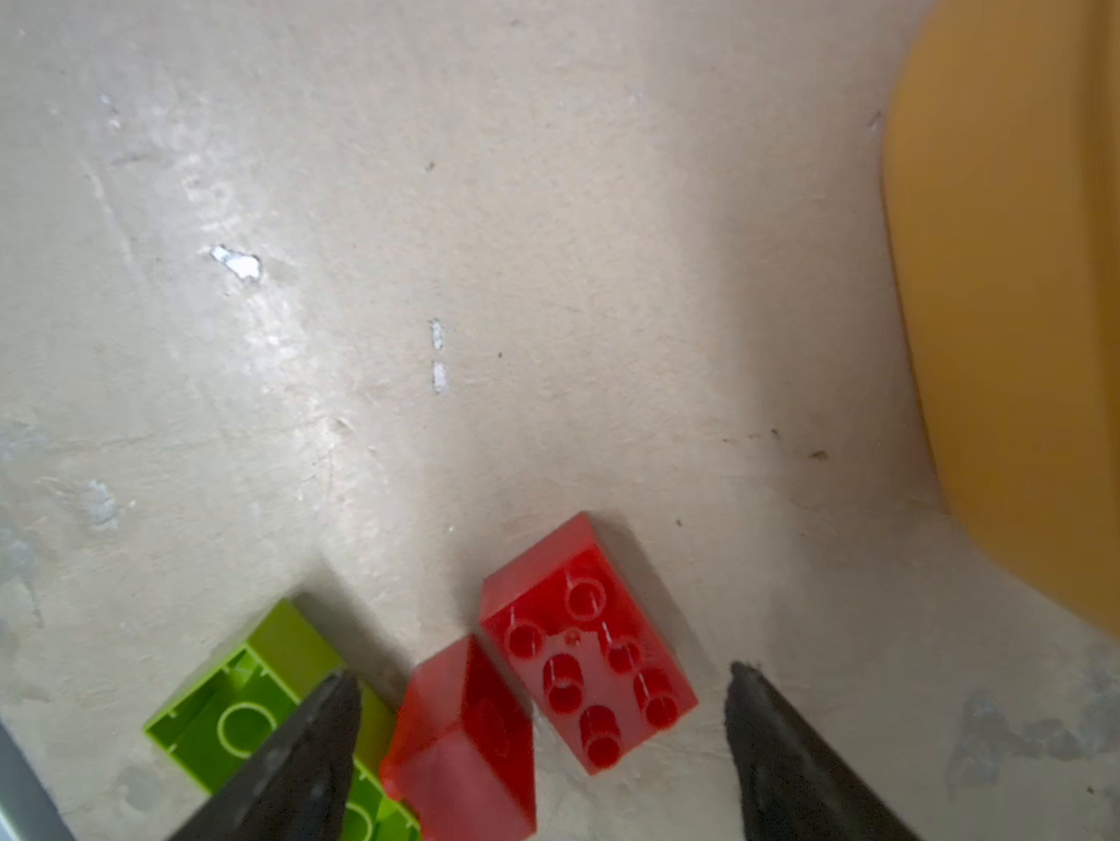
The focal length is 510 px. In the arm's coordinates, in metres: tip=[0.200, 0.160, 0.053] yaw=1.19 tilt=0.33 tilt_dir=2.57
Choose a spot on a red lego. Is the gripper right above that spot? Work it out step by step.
Red lego: at (573, 634)
Going straight down, the gripper lands at: (531, 641)
Error right in the picture ≈ 0.010 m
Error up in the picture ≈ -0.001 m
Picture right, in the arm's axes = (cos(yaw), sin(yaw)) = (cos(1.19), sin(1.19)) = (0.372, 0.928)
Picture up, in the arm's axes = (-sin(yaw), cos(yaw)) = (-0.928, 0.372)
Move = error right * picture right + error up * picture up = 0.010 * (0.372, 0.928) + (-0.001) * (-0.928, 0.372) = (0.005, 0.009) m
Goal = tip + move = (0.200, 0.160) + (0.005, 0.009) = (0.205, 0.169) m
Distance to move = sqrt(0.005^2 + 0.009^2) = 0.010 m
Lined up (within 0.02 m)? 0.010 < 0.02, so yes
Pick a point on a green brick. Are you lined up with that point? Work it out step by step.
Green brick: at (216, 722)
Going straight down, the gripper lands at: (531, 641)
Error right in the picture ≈ -0.074 m
Error up in the picture ≈ -0.021 m
Picture right, in the arm's axes = (cos(yaw), sin(yaw)) = (cos(1.19), sin(1.19)) = (0.372, 0.928)
Picture up, in the arm's axes = (-sin(yaw), cos(yaw)) = (-0.928, 0.372)
Move = error right * picture right + error up * picture up = -0.074 * (0.372, 0.928) + (-0.021) * (-0.928, 0.372) = (-0.008, -0.076) m
Goal = tip + move = (0.200, 0.160) + (-0.008, -0.076) = (0.192, 0.084) m
Distance to move = sqrt((-0.008)^2 + (-0.076)^2) = 0.076 m
Lined up (within 0.02 m)? 0.076 >= 0.02, so no
